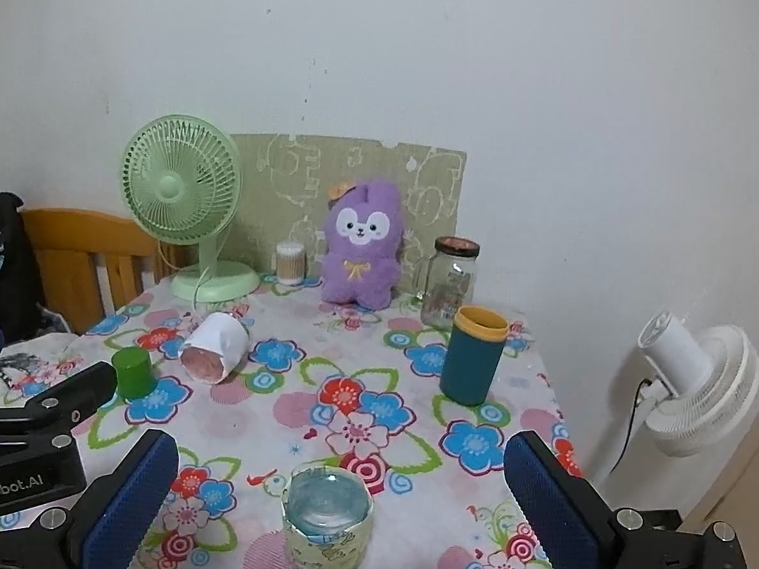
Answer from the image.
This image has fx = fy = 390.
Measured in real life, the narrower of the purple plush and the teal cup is the teal cup.
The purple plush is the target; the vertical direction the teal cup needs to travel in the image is up.
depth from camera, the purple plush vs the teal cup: farther
